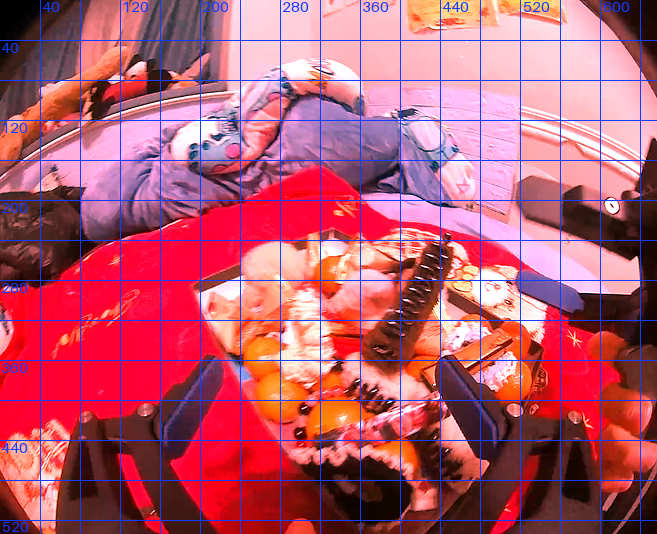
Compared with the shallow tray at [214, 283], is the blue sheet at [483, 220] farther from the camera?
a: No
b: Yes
b
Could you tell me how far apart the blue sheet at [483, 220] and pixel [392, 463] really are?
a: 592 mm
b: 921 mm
a
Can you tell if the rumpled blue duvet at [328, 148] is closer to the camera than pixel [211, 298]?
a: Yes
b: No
b
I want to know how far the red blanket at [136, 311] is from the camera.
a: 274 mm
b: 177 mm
a
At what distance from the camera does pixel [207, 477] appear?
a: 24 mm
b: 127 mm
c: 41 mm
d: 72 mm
b
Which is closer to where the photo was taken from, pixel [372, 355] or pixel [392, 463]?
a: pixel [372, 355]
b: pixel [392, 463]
b
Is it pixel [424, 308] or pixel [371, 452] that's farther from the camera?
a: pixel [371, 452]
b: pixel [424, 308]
b
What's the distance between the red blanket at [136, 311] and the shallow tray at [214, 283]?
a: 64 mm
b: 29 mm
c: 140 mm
c
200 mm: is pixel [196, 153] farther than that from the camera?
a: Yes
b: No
a
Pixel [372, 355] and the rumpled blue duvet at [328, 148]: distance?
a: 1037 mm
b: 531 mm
b
